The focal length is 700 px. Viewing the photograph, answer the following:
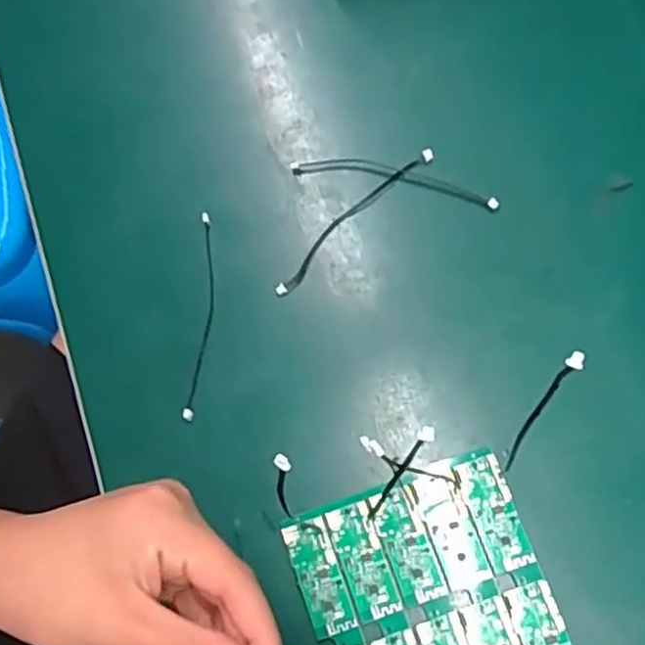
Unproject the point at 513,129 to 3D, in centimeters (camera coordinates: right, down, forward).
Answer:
(11.8, -11.2, 45.1)

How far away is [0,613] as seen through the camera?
270 mm

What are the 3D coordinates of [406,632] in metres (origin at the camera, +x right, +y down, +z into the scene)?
(0.043, 0.159, 0.334)

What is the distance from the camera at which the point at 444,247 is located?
428 millimetres

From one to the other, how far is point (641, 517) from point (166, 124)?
1.214 ft

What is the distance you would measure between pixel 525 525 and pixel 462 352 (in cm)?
10.3

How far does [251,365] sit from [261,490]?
7.3 cm

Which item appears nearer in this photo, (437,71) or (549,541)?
(549,541)

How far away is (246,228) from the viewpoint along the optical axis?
0.44m

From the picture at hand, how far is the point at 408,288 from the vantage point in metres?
0.42

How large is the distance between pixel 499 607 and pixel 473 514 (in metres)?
0.05

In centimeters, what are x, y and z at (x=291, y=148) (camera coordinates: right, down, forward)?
(-1.7, -10.1, 46.5)

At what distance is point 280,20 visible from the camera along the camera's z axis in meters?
0.51

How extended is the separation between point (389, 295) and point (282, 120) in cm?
13.5

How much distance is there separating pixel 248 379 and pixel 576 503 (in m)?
0.20

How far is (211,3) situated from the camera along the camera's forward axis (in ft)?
1.69

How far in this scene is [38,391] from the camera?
1197mm

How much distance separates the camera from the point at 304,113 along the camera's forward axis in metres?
0.47

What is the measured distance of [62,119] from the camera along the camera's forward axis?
496 millimetres
